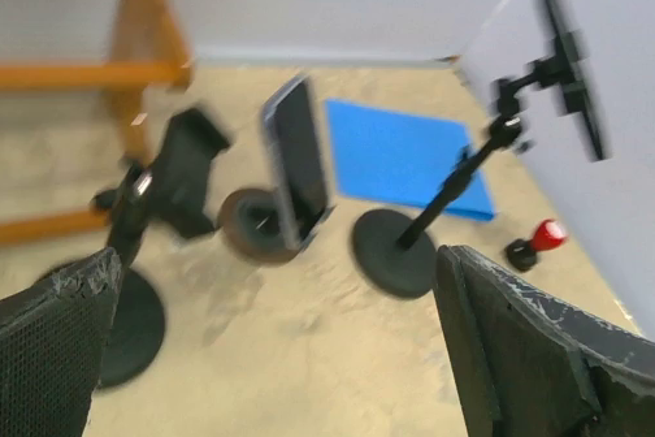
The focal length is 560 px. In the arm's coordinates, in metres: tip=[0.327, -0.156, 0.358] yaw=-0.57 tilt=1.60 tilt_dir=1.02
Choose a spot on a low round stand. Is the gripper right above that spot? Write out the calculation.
Low round stand: pixel (138, 327)
Spot straight below the gripper: below the picture
Gap right in the picture ≈ -0.010 m
Gap up in the picture ≈ 0.132 m
Picture right, in the arm's axes = (cos(yaw), sin(yaw)) = (cos(-0.57), sin(-0.57)) = (0.842, -0.540)
Picture up, in the arm's axes = (-sin(yaw), cos(yaw)) = (0.540, 0.842)
Move = gap right * picture right + gap up * picture up = -0.010 * (0.842, -0.540) + 0.132 * (0.540, 0.842) = (0.063, 0.117) m
Target = tip + move = (0.327, -0.156) + (0.063, 0.117) = (0.390, -0.039) m
Length of the move = sqrt(0.063^2 + 0.117^2) = 0.133 m
Lined up (within 0.02 m)? 0.133 >= 0.02, so no
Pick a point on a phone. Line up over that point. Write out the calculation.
Phone: pixel (303, 210)
Spot straight below the gripper: below the picture
Gap right in the picture ≈ 0.105 m
Gap up in the picture ≈ 0.243 m
Picture right, in the arm's axes = (cos(yaw), sin(yaw)) = (cos(-0.57), sin(-0.57)) = (0.842, -0.540)
Picture up, in the arm's axes = (-sin(yaw), cos(yaw)) = (0.540, 0.842)
Move = gap right * picture right + gap up * picture up = 0.105 * (0.842, -0.540) + 0.243 * (0.540, 0.842) = (0.220, 0.148) m
Target = tip + move = (0.327, -0.156) + (0.220, 0.148) = (0.547, -0.008) m
Length of the move = sqrt(0.220^2 + 0.148^2) = 0.265 m
Lined up already (within 0.02 m)? 0.265 >= 0.02, so no
